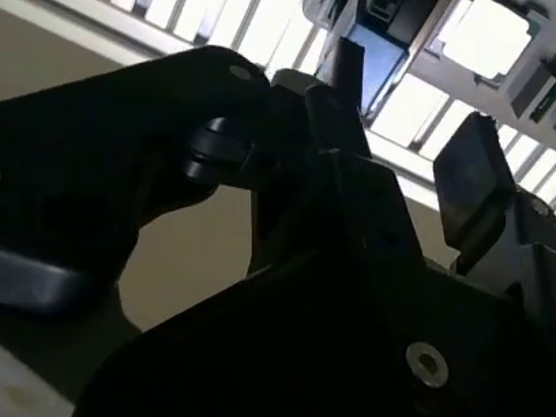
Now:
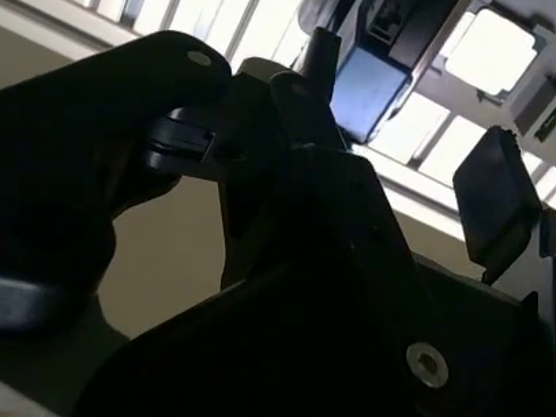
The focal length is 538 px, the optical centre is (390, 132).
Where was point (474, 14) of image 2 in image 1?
[471, 0]
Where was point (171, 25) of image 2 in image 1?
[181, 13]
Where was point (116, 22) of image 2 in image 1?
[128, 12]
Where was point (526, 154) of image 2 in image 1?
[522, 137]
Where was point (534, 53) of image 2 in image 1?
[529, 38]
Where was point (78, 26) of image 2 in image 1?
[92, 16]
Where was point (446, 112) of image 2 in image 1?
[445, 96]
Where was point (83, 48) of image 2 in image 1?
[97, 37]
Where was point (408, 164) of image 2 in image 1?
[408, 147]
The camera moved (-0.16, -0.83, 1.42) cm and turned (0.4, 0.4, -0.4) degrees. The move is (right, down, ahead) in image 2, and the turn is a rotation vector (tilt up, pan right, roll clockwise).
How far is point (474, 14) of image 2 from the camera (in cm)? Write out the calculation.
In image 1: (471, 0)
Lens distortion: small
Without the rotation = (471, 0) rotated by (-0.4, -0.4, 0.4) degrees = (468, 5)
Shift in y = 5 - 14 = -9 px, too small to triangulate
Estimated depth ≈ 29.6 cm
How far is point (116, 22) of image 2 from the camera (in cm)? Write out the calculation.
In image 1: (128, 12)
Lens distortion: small
Without the rotation = (128, 12) rotated by (-0.4, -0.4, 0.4) degrees = (125, 14)
Shift in x = 125 - 116 = 9 px, too small to triangulate
Estimated depth ≈ 31.7 cm
